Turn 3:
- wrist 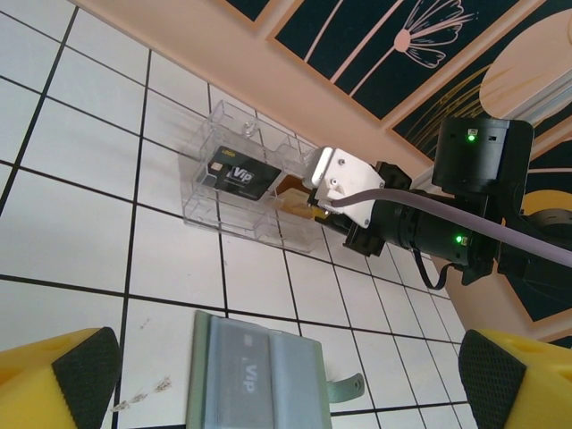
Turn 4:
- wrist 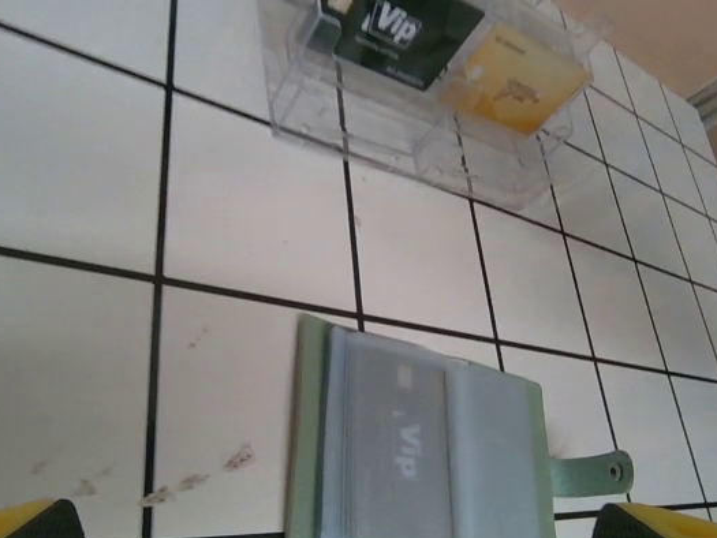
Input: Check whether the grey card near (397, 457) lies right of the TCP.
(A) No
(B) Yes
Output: B
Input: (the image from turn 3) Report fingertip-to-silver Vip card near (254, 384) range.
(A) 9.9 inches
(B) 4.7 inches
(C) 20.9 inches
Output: A
